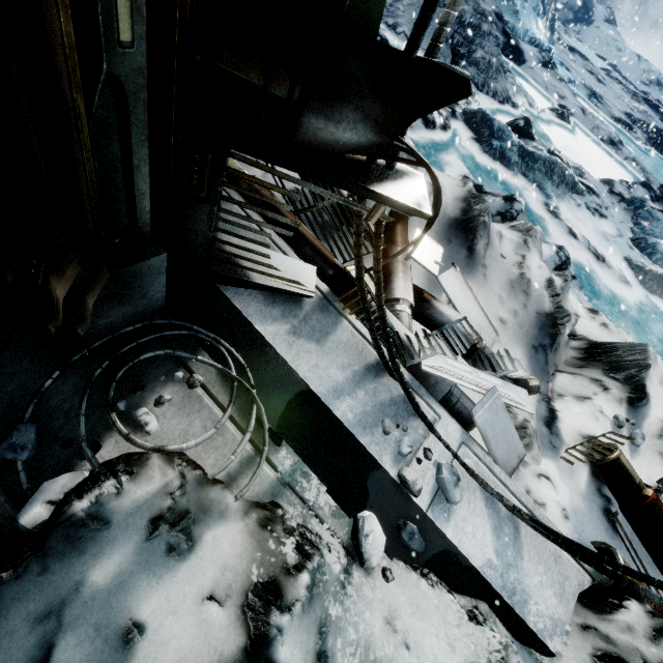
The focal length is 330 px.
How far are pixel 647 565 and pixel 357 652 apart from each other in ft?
8.76

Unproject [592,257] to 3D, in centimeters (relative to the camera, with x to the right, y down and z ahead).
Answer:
(609, -173, 775)

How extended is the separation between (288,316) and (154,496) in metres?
1.10

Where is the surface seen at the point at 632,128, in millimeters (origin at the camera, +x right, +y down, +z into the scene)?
(19419, -13068, 21391)

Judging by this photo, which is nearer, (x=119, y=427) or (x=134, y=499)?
(x=134, y=499)

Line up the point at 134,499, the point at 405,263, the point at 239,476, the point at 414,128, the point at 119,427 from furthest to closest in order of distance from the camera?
1. the point at 414,128
2. the point at 405,263
3. the point at 239,476
4. the point at 119,427
5. the point at 134,499

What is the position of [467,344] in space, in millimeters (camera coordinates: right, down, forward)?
(1038, 99, 2525)

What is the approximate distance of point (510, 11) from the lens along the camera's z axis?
18.7m

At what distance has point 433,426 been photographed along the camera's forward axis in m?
1.97

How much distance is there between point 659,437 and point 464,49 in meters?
12.6

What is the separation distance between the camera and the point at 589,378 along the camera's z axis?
3588 mm

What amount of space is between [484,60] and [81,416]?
14374 millimetres

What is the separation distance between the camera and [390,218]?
1512 mm

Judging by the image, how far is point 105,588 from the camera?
3.33 feet

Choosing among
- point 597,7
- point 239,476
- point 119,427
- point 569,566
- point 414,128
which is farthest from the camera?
point 597,7

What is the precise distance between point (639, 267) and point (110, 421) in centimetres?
1130

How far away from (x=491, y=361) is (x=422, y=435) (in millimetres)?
1055

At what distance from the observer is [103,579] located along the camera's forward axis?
3.34 feet

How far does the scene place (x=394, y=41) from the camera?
9.66 meters

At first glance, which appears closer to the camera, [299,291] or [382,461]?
[382,461]

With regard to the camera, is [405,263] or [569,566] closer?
[569,566]

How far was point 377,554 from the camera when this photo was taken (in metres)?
1.46

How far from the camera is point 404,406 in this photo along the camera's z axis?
6.50ft
